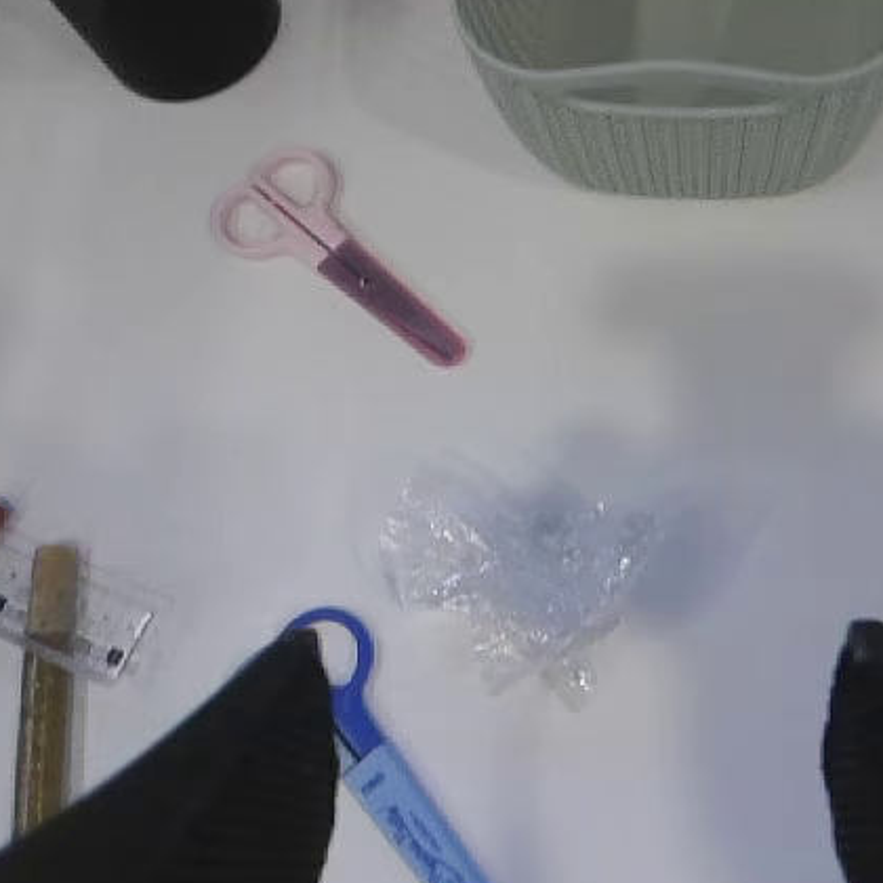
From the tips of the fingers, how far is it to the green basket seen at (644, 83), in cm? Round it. ~22 centimeters
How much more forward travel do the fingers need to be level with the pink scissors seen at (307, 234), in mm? ~311 millimeters
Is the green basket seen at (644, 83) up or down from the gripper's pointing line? Up
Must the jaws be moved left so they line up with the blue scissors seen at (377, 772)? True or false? True
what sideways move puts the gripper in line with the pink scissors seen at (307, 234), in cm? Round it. Left by 10 centimeters
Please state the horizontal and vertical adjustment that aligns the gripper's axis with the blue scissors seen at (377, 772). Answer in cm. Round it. Left by 6 centimeters, down by 17 centimeters
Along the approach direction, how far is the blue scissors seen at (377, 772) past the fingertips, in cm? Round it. ~16 centimeters
